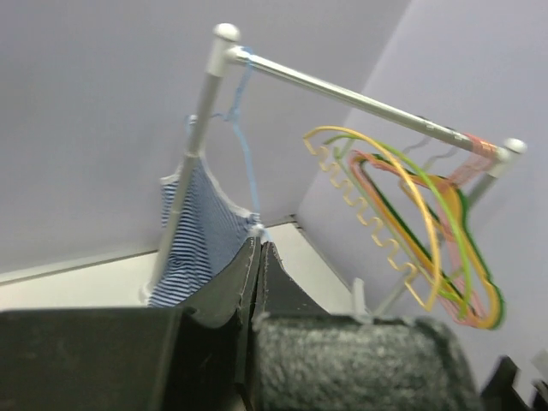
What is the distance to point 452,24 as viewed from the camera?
2.478 feet

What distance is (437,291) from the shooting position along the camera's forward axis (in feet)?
1.89

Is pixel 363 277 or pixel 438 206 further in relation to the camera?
pixel 363 277

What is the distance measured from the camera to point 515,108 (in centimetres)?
68.1

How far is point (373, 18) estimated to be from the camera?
77.2cm

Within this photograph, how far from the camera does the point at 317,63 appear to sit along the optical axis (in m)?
0.77

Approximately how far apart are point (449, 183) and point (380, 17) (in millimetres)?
458

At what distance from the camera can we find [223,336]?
0.05 m

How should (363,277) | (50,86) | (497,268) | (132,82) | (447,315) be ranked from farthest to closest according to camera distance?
(363,277), (447,315), (497,268), (132,82), (50,86)

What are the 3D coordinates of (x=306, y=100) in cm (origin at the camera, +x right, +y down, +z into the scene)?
(8.3, -26.8, 82.9)

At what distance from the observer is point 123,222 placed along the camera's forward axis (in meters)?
0.76

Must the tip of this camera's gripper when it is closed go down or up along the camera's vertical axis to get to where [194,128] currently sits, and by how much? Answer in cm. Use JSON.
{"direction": "up", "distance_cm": 13.9}

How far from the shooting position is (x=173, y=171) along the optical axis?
0.74 metres

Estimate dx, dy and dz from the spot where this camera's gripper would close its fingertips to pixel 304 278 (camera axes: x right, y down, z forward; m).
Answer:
(0.097, 0.181, 0.814)

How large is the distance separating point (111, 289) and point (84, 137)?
330 millimetres

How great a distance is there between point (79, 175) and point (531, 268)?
919mm

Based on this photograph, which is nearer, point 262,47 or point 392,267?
point 262,47

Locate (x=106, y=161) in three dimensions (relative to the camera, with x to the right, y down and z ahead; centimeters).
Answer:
(-31.4, -9.1, 63.4)

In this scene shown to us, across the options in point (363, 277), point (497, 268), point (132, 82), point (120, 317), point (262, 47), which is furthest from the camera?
point (363, 277)

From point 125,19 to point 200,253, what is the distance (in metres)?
0.43

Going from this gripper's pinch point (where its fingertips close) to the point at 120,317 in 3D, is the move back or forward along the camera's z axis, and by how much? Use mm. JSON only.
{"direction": "back", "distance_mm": 116}

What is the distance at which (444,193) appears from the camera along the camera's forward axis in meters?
0.57

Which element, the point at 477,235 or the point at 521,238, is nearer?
the point at 521,238

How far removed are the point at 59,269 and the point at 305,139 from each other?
2.152 feet

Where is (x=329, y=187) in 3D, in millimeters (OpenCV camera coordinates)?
(184, -69, 1092)

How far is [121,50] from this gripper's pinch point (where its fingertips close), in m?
0.51

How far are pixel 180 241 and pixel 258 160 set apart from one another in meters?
0.31
